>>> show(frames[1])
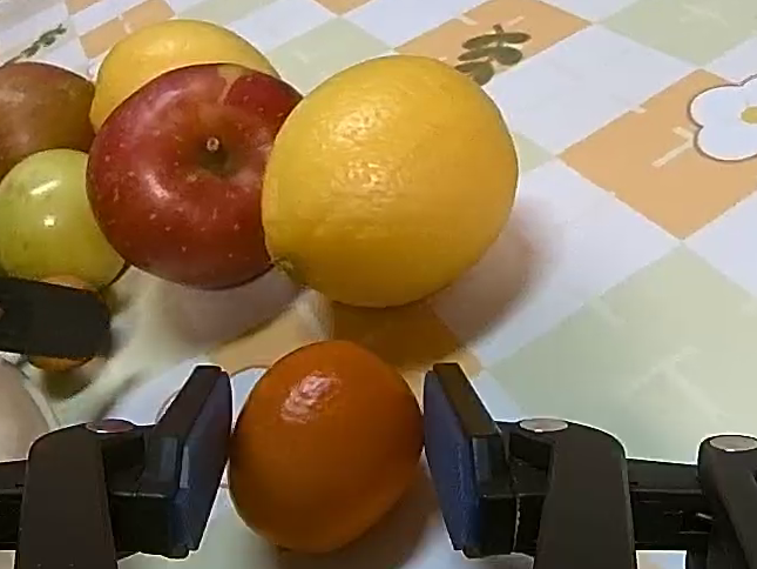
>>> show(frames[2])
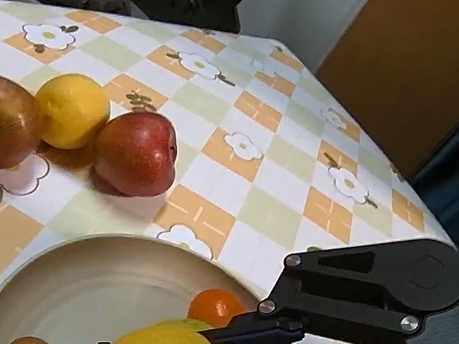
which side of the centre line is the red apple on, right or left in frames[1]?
left

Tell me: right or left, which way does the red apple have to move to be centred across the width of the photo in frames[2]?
right

